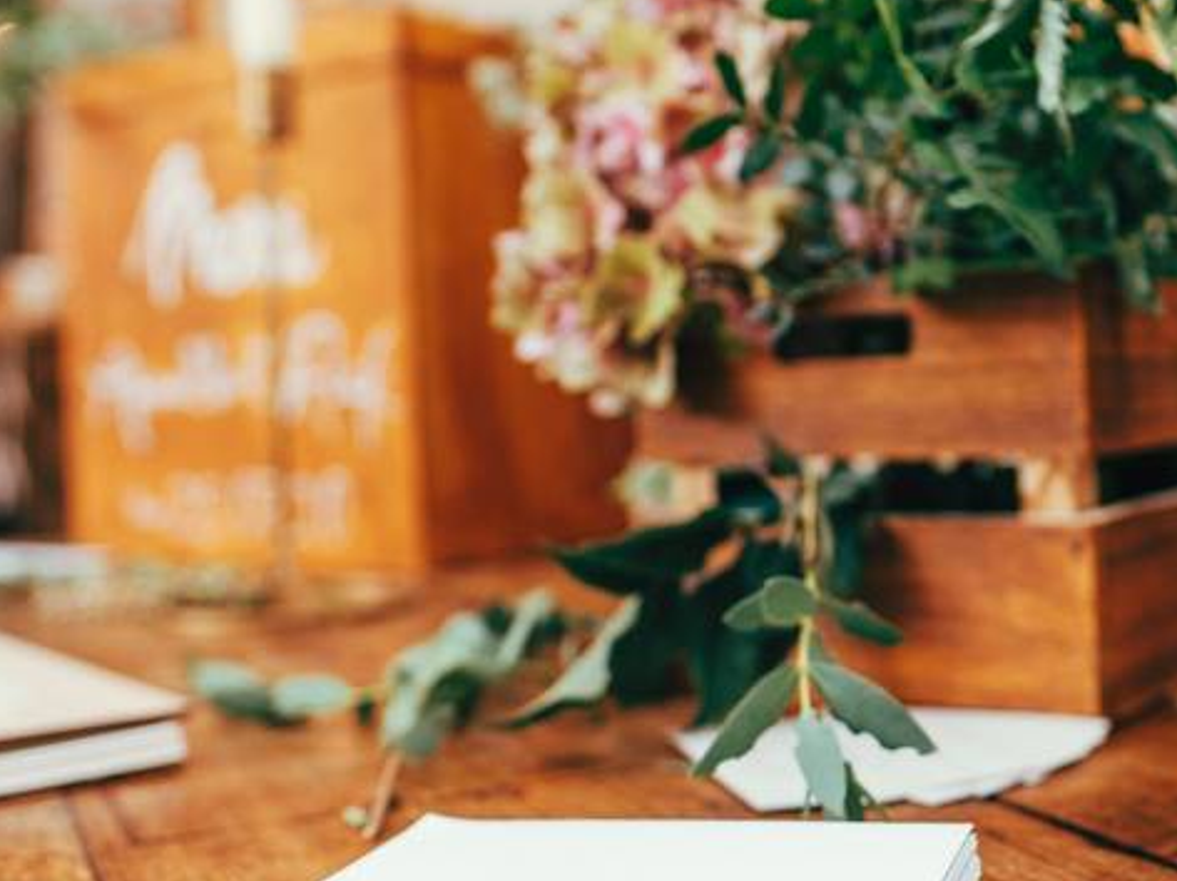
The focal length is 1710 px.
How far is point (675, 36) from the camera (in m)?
0.56
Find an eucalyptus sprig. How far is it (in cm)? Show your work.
Pixel: (653, 640)
Endpoints: (220, 708), (862, 603)
Size in pixels = sqrt((862 - 220)**2 + (708 - 603)**2) = 651 px
True size ~ 18.1 cm
Distance = focal length * true size / size in pixels = 1710 * 18.1 / 651 = 47.5 cm
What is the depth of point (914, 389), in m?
0.52
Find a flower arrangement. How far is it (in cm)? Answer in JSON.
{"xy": [907, 78], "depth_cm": 46.8}
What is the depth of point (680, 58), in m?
0.55
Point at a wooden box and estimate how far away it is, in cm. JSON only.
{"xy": [1066, 456], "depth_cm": 49.1}
